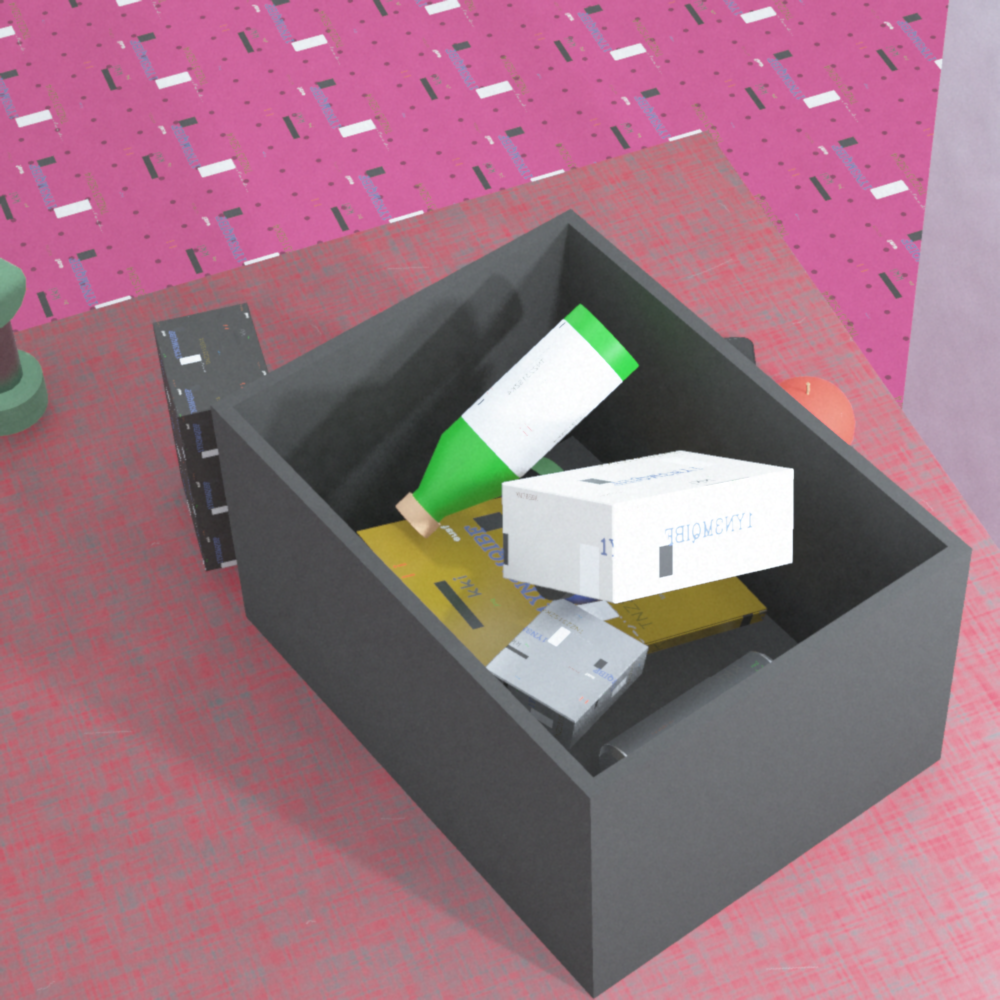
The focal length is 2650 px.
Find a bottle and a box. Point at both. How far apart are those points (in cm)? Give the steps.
Bottle: at (519, 419), depth ≈ 174.4 cm
Box: at (646, 525), depth ≈ 158.1 cm
Offset in the image plane ≈ 10.1 cm
Depth offset = 174.4 - 158.1 = 16.3 cm
Distance = √(offset in the image plane² + depth offset²) = √(10.1² + 16.3²) = 19.2 cm
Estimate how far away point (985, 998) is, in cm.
167.4
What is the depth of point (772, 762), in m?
1.639
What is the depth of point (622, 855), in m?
1.587
